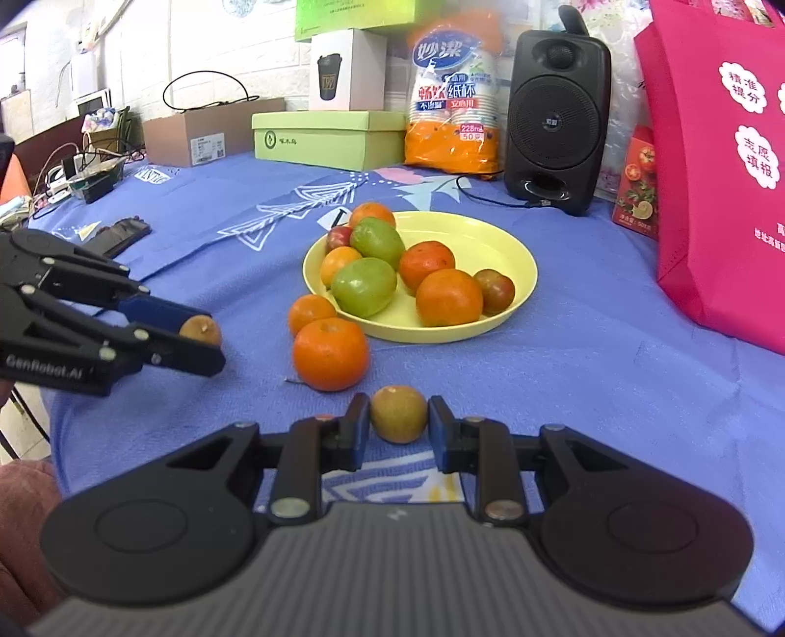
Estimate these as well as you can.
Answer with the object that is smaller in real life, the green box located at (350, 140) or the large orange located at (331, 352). the large orange
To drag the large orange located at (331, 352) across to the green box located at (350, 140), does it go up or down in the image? up
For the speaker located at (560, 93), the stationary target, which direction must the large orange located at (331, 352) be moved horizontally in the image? right
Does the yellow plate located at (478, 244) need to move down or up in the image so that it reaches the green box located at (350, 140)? up
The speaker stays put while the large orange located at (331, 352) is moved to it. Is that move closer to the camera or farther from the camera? farther
